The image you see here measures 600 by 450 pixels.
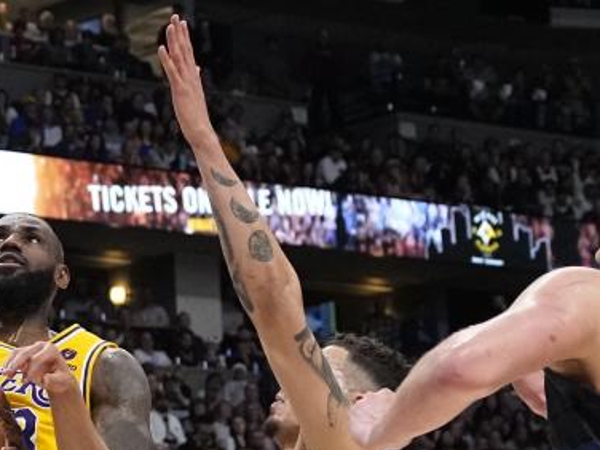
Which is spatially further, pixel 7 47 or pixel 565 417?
pixel 7 47

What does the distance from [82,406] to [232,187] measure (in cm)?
69

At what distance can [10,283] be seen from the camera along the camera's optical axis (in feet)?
19.4

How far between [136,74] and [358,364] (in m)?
24.5

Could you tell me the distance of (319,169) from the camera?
29.2 metres

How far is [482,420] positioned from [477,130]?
325 inches

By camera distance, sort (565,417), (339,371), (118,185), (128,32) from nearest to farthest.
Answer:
(565,417), (339,371), (118,185), (128,32)

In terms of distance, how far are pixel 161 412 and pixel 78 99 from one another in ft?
22.9

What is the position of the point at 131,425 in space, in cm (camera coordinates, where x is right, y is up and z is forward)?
(-46, -55, 569)

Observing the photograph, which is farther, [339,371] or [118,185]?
[118,185]

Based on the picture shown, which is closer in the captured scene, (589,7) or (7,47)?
(7,47)

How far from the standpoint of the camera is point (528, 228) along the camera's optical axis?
30.2 metres

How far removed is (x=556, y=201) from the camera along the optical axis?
31095 mm

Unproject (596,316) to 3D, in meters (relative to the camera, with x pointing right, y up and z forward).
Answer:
(0.53, -0.17, 3.81)

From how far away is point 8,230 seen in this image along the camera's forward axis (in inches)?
234

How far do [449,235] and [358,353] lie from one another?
81.3 ft

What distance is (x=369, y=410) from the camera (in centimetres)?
395

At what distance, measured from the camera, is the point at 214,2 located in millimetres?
32241

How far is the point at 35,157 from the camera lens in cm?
2544

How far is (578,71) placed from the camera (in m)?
35.8

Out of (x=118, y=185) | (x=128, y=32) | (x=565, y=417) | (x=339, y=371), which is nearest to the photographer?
(x=565, y=417)

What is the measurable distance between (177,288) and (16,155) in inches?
183

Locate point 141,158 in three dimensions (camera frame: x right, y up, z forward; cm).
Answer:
(-205, 86, 2682)
